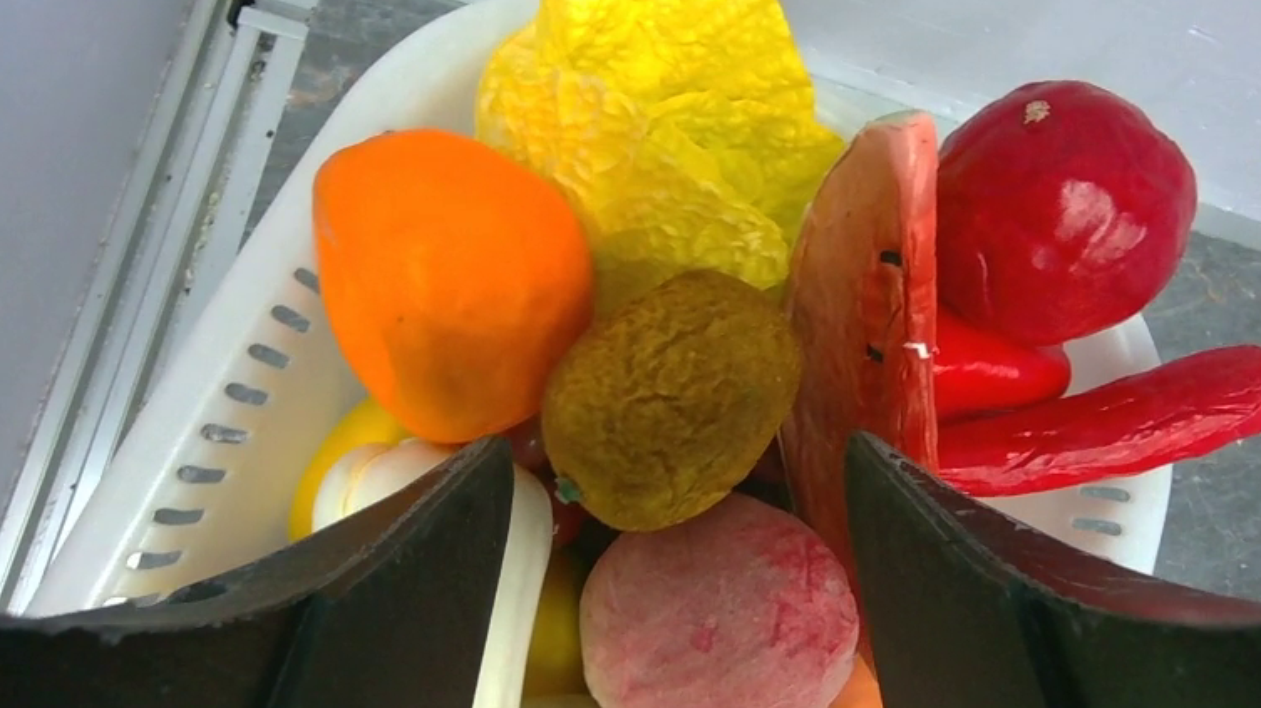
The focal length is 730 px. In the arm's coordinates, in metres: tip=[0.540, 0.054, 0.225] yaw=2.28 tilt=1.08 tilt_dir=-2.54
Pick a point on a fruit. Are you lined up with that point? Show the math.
Fruit: pixel (1065, 176)
Where the gripper would land if lowered straight down: (675, 448)
Error right in the picture ≈ 0.099 m
Error up in the picture ≈ 0.068 m
Picture right, in the arm's axes = (cos(yaw), sin(yaw)) = (cos(2.28), sin(2.28)) = (-0.651, 0.759)
Picture up, in the arm's axes = (-sin(yaw), cos(yaw)) = (-0.759, -0.651)
Move = error right × picture right + error up × picture up = 0.099 × (-0.651, 0.759) + 0.068 × (-0.759, -0.651) = (-0.116, 0.031) m
New position = tip + move = (0.540, 0.054) + (-0.116, 0.031) = (0.424, 0.085) m
Length of the move = √((-0.116)² + 0.031²) = 0.120 m
Lined up (within 0.02 m)? 0.120 ≥ 0.02, so no
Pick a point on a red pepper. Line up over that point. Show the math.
Red pepper: pixel (1178, 410)
Where the gripper would land if lowered straight down: (675, 448)
Error right in the picture ≈ 0.162 m
Error up in the picture ≈ 0.014 m
Picture right, in the arm's axes = (cos(yaw), sin(yaw)) = (cos(2.28), sin(2.28)) = (-0.651, 0.759)
Picture up, in the arm's axes = (-sin(yaw), cos(yaw)) = (-0.759, -0.651)
Move = error right × picture right + error up × picture up = 0.162 × (-0.651, 0.759) + 0.014 × (-0.759, -0.651) = (-0.116, 0.114) m
New position = tip + move = (0.540, 0.054) + (-0.116, 0.114) = (0.424, 0.168) m
Length of the move = √((-0.116)² + 0.114²) = 0.163 m
Lined up before the move (within 0.02 m)? 0.163 ≥ 0.02, so no
